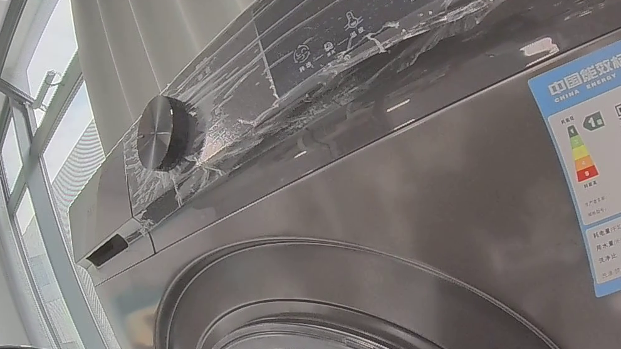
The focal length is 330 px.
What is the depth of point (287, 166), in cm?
19.9
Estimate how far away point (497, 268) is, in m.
0.149
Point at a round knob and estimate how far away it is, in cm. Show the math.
Position in the image: (162, 140)
Endpoints: (157, 170), (170, 97)
Size in pixels = sqrt((170 - 157)^2 + (170 - 97)^2) = 74 px
True size ≈ 5.6 cm
Depth = focal length * true size / size in pixels = 330 * 5.6 / 74 = 25.0 cm
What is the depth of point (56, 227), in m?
2.384
